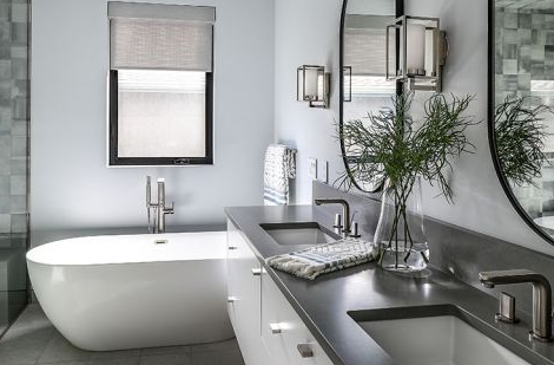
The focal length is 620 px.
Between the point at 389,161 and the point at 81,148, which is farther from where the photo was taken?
the point at 81,148

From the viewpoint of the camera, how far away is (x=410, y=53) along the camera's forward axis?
196 centimetres

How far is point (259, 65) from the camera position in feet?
16.4

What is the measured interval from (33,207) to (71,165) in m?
0.40

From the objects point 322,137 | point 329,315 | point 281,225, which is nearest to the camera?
point 329,315

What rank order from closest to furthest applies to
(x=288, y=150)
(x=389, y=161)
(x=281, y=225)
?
(x=389, y=161) < (x=281, y=225) < (x=288, y=150)

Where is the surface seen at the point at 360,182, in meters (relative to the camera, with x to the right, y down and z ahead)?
(0.38, 0.00, 2.80)

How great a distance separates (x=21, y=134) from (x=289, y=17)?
2067mm

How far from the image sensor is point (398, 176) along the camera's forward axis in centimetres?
188

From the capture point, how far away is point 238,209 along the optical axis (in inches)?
135

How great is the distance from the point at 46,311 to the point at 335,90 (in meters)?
2.14

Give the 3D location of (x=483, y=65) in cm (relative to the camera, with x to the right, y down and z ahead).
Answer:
(59, -33, 173)

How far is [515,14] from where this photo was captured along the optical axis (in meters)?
1.54

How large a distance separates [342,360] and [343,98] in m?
1.99

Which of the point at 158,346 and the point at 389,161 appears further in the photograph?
the point at 158,346

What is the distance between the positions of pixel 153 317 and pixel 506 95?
2.65 meters

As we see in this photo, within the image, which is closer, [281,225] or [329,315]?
[329,315]

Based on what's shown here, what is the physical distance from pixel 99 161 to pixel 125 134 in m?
0.28

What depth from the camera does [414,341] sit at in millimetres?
1535

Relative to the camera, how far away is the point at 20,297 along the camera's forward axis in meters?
4.54

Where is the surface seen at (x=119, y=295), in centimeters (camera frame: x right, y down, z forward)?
(-88, 63, 360)

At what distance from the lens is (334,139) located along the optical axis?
331cm

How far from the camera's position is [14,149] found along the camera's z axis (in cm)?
441
